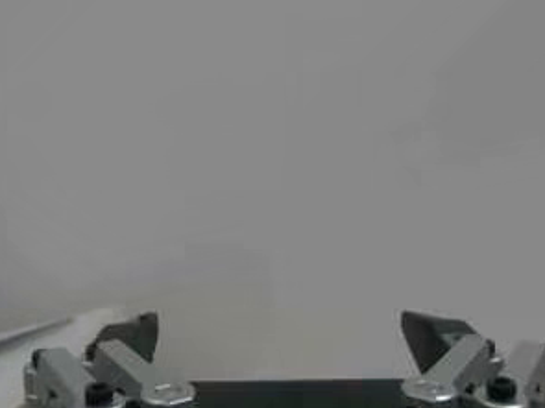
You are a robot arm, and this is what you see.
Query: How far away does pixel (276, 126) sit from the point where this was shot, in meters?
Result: 0.664 m
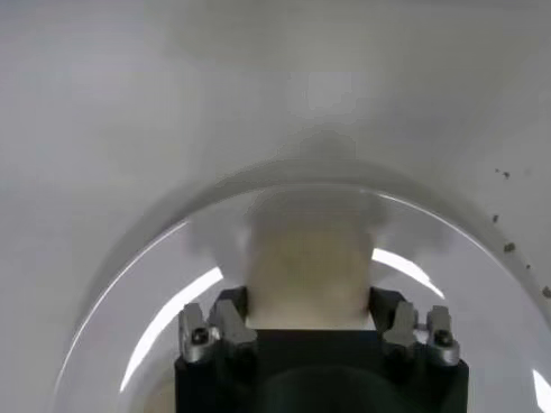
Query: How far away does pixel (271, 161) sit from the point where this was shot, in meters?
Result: 0.245 m
